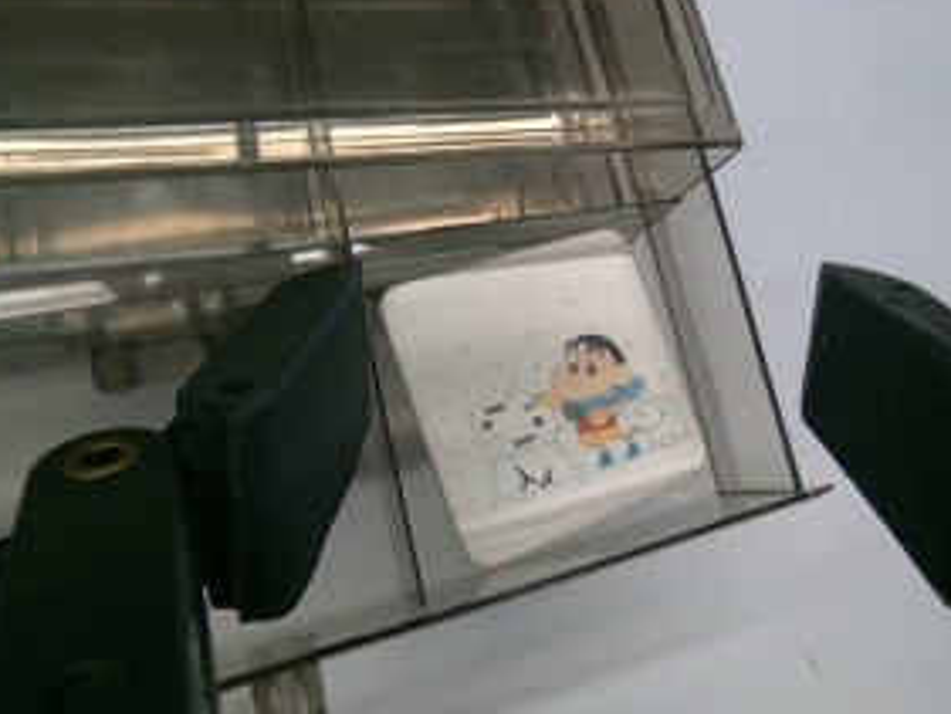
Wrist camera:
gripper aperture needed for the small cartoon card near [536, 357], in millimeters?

55

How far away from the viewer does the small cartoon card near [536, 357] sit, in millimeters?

151

